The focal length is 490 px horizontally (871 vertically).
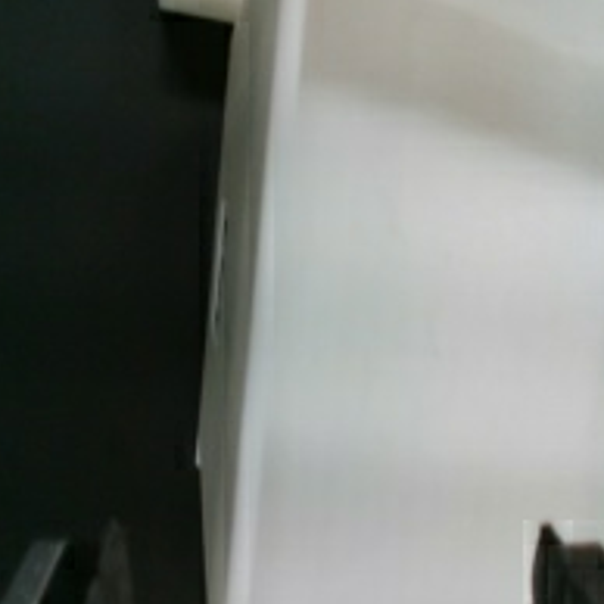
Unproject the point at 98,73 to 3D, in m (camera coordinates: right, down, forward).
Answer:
(-0.073, -0.046, 0.179)

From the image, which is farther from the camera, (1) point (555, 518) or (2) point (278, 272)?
(1) point (555, 518)

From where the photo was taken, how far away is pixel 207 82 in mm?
187

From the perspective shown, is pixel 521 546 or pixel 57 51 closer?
pixel 57 51

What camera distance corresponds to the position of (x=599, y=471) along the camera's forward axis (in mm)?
231

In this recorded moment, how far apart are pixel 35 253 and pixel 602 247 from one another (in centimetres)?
23.5

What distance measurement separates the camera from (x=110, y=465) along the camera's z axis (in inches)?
7.46

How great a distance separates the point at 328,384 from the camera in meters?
0.199

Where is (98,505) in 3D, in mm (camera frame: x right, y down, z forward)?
(-78, 44, 190)

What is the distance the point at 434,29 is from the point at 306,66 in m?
0.053

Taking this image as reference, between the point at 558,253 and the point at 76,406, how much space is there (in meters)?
0.203

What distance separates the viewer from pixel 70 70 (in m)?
0.177

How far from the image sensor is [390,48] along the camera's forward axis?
0.193 m

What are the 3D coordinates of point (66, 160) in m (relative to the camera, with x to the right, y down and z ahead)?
(-0.085, -0.029, 0.179)

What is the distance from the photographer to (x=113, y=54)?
180mm

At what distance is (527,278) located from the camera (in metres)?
0.215

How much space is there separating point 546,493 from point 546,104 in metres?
0.098

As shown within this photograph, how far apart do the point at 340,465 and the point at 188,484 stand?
62mm

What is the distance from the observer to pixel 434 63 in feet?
0.648

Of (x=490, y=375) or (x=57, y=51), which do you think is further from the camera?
(x=490, y=375)

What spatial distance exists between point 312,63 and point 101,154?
8.0cm
